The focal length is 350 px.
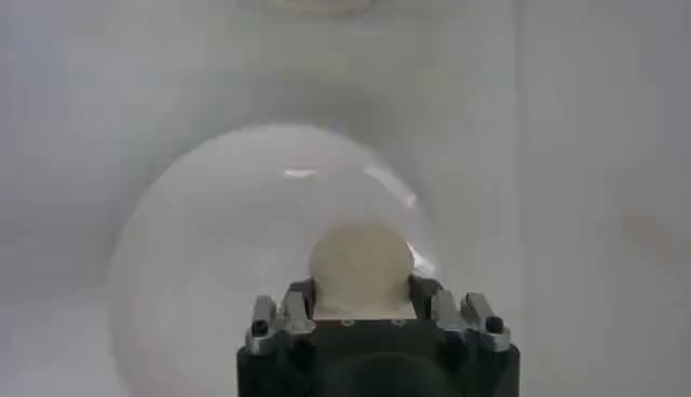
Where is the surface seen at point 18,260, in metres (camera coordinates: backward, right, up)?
(-0.265, -0.251, -0.043)

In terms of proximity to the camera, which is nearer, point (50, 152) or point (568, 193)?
point (50, 152)

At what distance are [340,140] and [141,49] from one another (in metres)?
0.183

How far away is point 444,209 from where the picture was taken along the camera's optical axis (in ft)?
1.183

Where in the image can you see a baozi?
(358, 269)

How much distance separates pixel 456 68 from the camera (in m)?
0.367

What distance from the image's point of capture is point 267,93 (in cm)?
31.5

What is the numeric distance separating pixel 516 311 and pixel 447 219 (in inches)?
4.84

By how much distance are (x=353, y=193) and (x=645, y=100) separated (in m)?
0.319

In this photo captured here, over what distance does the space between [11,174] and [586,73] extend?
53.4 cm

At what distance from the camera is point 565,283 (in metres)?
0.366

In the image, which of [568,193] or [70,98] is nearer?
[70,98]

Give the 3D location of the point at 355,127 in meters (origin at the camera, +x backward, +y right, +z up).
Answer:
(-0.336, 0.007, 0.072)

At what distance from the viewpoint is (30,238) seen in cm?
26.7

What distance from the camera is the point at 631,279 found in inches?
14.40

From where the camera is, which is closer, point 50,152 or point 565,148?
point 50,152

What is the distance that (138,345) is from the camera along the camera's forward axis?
289mm

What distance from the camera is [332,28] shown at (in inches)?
13.17
